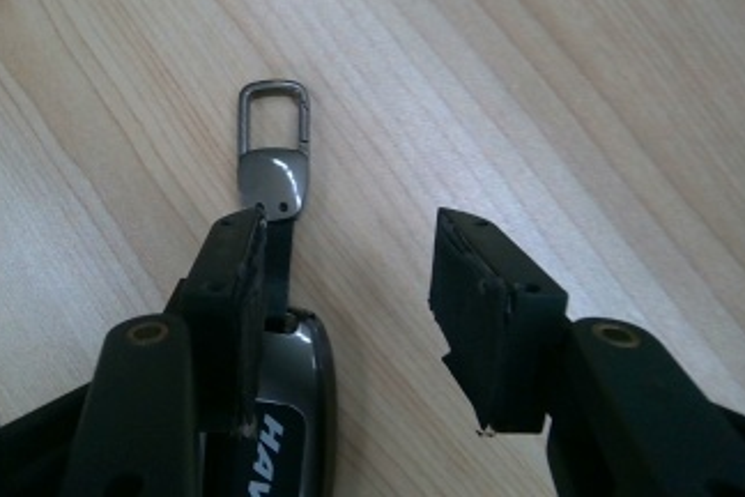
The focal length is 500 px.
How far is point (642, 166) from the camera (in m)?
0.146
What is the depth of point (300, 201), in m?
0.141
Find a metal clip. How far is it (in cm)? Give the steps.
Pixel: (272, 169)
Opposite edges: (274, 81), (274, 219)
Size in pixels = 219 − 81 = 138 px
Physical size ≈ 4.2 cm
Distance from the camera = focal length × physical size / size in pixels = 500 × 4.2 / 138 = 15.2 cm
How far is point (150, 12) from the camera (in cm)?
15.8
